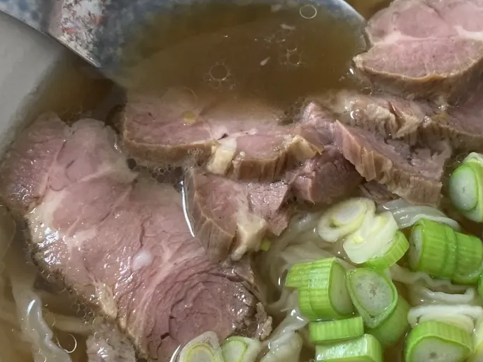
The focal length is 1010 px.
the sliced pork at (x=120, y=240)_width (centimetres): 3.4
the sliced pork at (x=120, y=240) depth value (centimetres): 24.1
